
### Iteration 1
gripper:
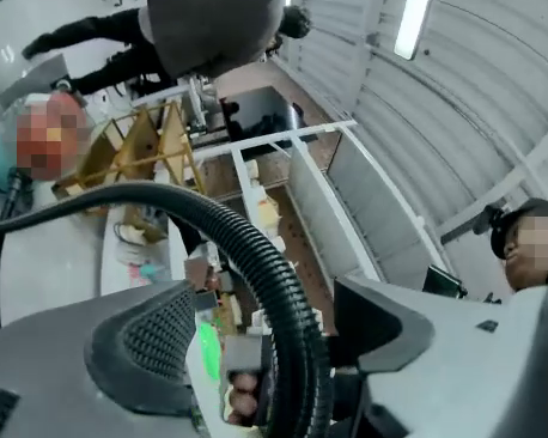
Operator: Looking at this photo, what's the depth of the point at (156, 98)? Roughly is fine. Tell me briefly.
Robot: Roughly 1.5 m from the viewpoint.

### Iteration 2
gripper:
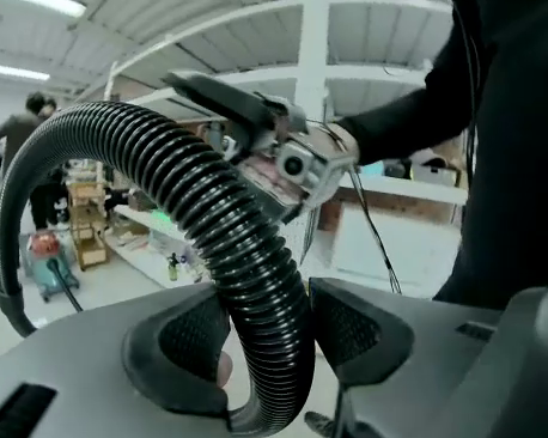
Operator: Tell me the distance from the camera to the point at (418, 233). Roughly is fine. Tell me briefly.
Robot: Estimated at 0.6 m.
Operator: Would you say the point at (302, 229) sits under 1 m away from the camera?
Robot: Yep
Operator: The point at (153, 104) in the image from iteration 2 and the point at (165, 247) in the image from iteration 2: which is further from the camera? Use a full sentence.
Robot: The point at (165, 247) in the image from iteration 2 sits farther back.
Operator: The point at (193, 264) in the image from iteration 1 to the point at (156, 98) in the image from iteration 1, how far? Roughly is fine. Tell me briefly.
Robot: I get 1.9 m.
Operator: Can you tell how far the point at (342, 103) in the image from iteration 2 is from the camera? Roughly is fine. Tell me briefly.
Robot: Close to 0.9 m.
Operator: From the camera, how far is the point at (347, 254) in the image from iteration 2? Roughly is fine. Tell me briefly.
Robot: Looks like 0.7 m.
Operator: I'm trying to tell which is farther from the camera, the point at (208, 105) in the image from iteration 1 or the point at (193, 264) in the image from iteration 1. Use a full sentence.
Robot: The point at (208, 105) in the image from iteration 1 is deeper.
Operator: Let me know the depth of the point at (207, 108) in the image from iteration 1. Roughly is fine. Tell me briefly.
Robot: About 2.1 m.
